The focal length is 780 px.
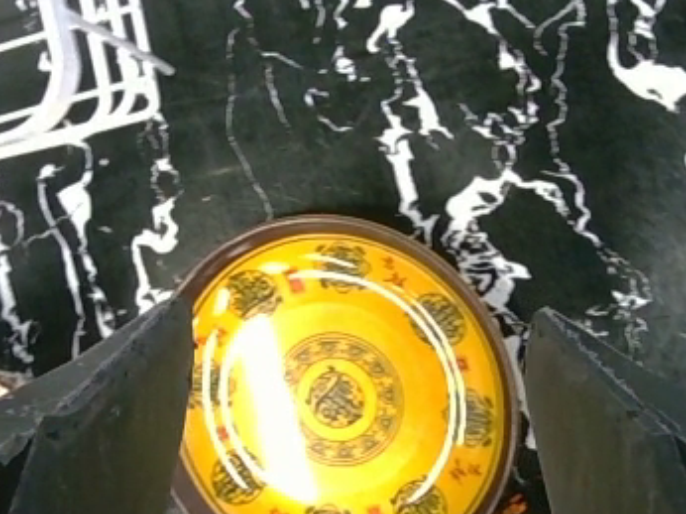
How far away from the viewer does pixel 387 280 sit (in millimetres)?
308

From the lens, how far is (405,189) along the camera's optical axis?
30.8 centimetres

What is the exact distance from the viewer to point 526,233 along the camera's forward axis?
298 mm

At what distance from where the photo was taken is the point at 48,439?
0.086 m

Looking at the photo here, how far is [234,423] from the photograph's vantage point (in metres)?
0.331

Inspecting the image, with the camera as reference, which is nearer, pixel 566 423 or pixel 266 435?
pixel 566 423

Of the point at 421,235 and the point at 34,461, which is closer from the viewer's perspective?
the point at 34,461

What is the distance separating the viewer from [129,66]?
1.087 ft

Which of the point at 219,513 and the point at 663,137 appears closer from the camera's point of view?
the point at 663,137

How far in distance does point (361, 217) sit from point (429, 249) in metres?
0.030

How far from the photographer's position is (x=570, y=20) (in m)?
0.287

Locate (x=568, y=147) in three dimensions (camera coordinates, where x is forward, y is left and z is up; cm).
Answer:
(29.2, -8.6, 4.1)

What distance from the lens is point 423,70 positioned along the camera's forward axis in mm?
302

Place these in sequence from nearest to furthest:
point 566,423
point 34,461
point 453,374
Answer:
point 34,461 < point 566,423 < point 453,374

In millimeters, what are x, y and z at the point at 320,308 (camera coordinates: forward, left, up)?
(317, 9, -21)

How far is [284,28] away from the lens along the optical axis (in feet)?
1.030

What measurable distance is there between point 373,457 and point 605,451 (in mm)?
226

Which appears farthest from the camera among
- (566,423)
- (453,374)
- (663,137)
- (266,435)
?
(266,435)

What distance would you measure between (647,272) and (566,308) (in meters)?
0.033

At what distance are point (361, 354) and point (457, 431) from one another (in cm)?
4.8

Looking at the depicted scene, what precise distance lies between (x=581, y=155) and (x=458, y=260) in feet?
0.203

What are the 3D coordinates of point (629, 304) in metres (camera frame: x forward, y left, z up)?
(0.292, -0.109, -0.018)

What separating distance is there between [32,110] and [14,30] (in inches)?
1.47
